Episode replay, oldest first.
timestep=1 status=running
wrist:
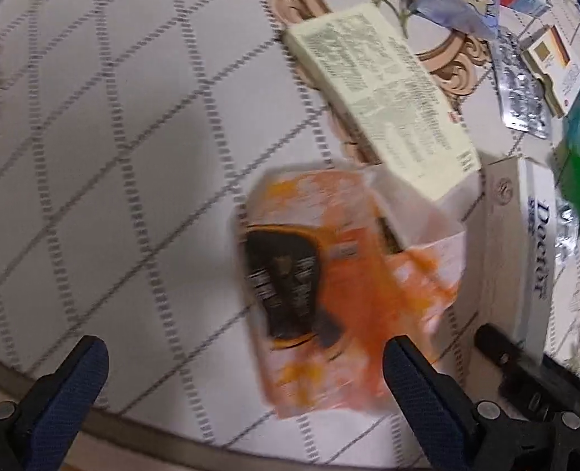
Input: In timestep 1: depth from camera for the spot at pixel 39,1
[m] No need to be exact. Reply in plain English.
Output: In camera coordinates, the spot at pixel 39,1 has a depth of 0.16m.
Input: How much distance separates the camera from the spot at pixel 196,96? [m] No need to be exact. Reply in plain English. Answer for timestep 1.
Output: From where the picture was taken, the spot at pixel 196,96 is about 0.18m away.
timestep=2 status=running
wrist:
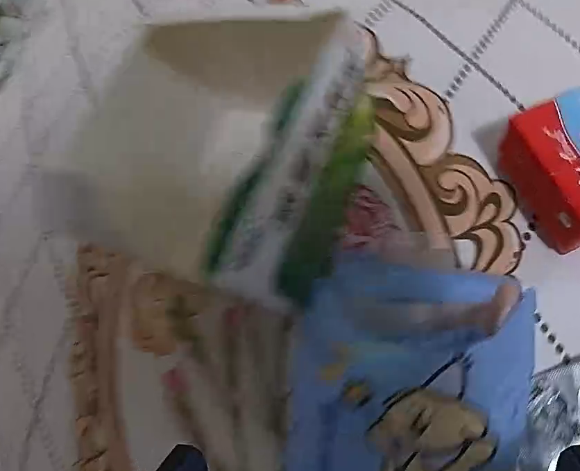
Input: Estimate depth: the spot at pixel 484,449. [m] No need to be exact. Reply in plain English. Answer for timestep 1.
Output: The z-distance from the camera to the spot at pixel 484,449 is 0.06m.
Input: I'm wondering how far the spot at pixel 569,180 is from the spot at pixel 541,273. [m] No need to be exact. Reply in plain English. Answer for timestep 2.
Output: Going straight from the spot at pixel 541,273 to the spot at pixel 569,180 covers 0.04m.
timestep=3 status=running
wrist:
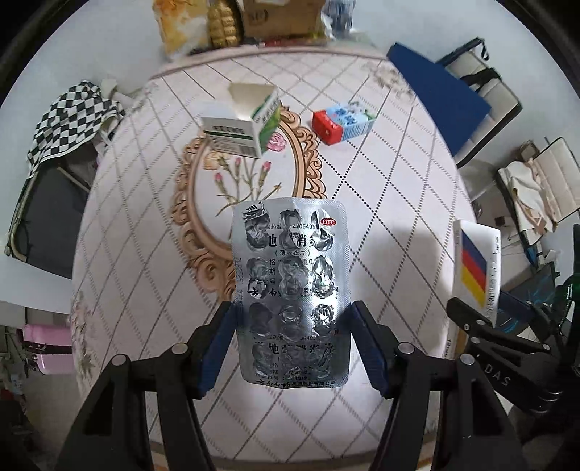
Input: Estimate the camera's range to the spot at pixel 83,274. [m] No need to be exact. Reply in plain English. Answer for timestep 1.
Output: The spot at pixel 83,274 appears at a camera distance of 0.16m.
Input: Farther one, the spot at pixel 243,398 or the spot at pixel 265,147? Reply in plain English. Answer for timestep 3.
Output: Comparing the spot at pixel 243,398 with the spot at pixel 265,147, the object at greater depth is the spot at pixel 265,147.
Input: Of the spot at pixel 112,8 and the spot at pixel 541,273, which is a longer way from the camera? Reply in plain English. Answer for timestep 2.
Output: Comparing the spot at pixel 541,273 and the spot at pixel 112,8, the more distant object is the spot at pixel 112,8.
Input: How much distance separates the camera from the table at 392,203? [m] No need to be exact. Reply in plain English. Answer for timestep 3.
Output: Looking through the camera, the table at 392,203 is about 0.27m away.
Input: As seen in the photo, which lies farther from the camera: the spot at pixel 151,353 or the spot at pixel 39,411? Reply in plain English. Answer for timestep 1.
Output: In terms of distance to the camera, between the spot at pixel 151,353 and the spot at pixel 39,411 the larger belongs to the spot at pixel 151,353.
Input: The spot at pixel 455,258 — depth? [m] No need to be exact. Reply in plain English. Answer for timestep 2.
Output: The estimated depth of the spot at pixel 455,258 from the camera is 0.14m.
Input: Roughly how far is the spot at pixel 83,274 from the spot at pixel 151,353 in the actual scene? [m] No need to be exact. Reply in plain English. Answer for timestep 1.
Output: The straight-line distance between the spot at pixel 83,274 and the spot at pixel 151,353 is 0.06m.
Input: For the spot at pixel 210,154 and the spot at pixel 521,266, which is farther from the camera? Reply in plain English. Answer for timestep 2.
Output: Between the spot at pixel 210,154 and the spot at pixel 521,266, the more distant from the lens is the spot at pixel 210,154.
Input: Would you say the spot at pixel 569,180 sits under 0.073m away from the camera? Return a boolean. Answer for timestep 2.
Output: False
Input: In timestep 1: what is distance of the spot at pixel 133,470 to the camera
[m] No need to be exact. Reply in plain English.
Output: The spot at pixel 133,470 is at a depth of 0.15m.
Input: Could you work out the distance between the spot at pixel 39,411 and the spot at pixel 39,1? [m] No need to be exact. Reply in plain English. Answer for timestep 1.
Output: From the spot at pixel 39,411 to the spot at pixel 39,1 it is 0.28m.
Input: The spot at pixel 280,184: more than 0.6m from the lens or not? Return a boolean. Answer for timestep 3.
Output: False
